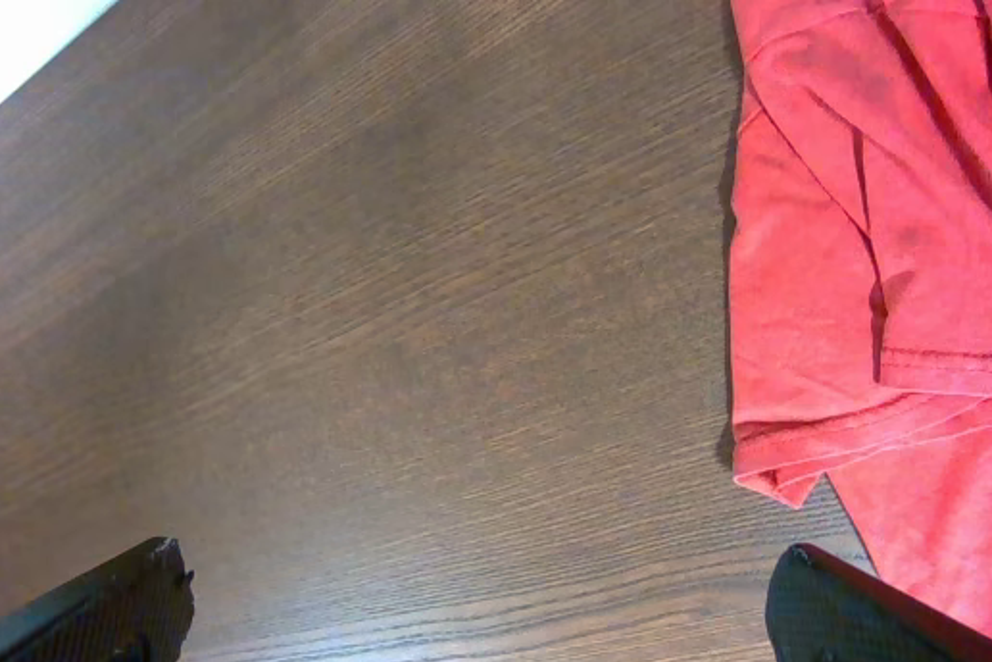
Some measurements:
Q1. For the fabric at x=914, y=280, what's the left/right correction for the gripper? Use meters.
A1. right 0.160 meters

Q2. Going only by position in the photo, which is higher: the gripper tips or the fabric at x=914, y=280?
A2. the fabric at x=914, y=280

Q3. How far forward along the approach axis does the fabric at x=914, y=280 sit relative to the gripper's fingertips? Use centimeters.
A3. 14.7 centimeters

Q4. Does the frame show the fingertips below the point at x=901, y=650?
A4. no

